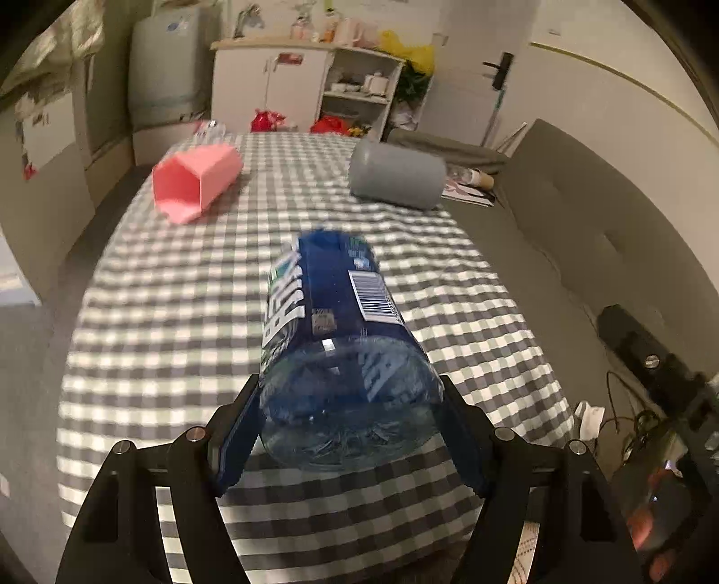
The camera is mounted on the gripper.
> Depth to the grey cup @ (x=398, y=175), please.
27.8 cm.
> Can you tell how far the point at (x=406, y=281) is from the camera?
23.5 cm.
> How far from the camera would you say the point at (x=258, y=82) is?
121.8 cm.
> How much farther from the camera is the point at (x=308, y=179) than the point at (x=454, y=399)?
23.2 cm.
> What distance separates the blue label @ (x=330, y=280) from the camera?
11.5 cm.
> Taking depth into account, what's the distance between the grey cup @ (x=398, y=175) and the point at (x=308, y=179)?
11.8 cm.
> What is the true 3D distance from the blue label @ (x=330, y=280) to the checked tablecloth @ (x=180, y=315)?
12.4 cm.
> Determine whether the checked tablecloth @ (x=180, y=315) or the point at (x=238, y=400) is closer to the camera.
The point at (x=238, y=400).
